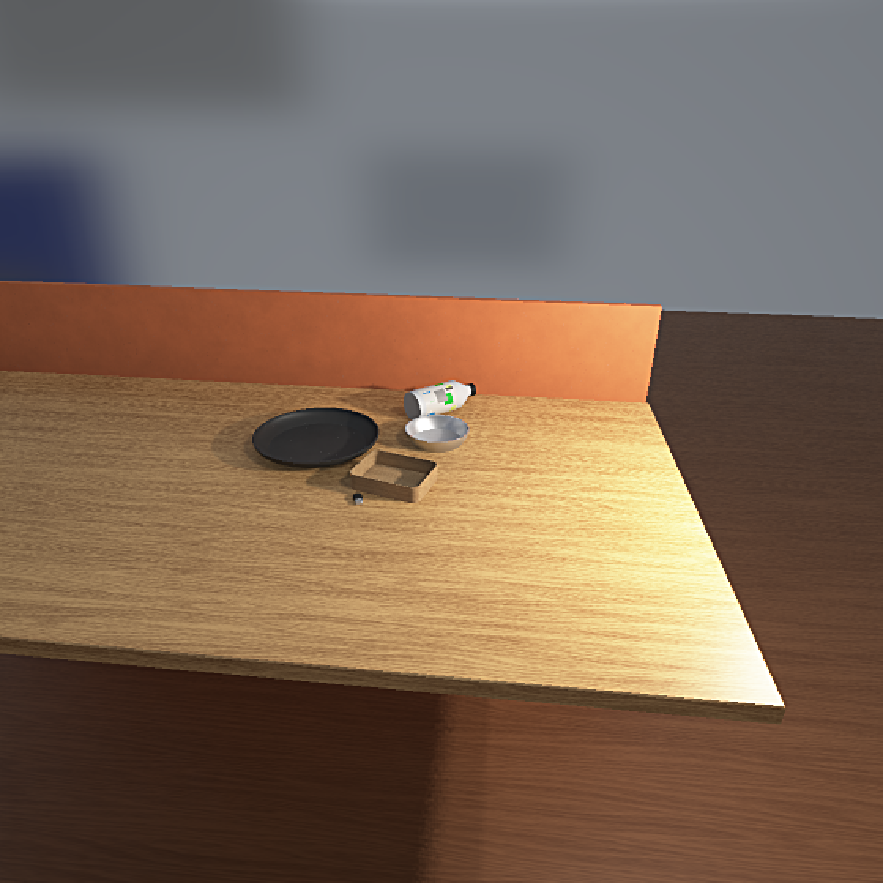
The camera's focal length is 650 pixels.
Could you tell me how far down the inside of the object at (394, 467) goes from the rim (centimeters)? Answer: Around 3.0 cm
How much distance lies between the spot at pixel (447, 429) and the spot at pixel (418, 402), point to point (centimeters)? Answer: Around 8.4 cm
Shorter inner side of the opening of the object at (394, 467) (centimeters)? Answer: Around 10.0 cm
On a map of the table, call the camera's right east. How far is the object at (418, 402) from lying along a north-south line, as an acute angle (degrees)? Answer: Around 52 degrees
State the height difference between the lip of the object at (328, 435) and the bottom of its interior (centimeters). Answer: Around 2.5 cm
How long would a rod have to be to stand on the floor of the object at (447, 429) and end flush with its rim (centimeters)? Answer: Around 2.7 cm
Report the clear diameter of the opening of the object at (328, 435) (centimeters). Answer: Around 24.6 cm
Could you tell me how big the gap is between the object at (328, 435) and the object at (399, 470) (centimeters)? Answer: Around 2.1 cm
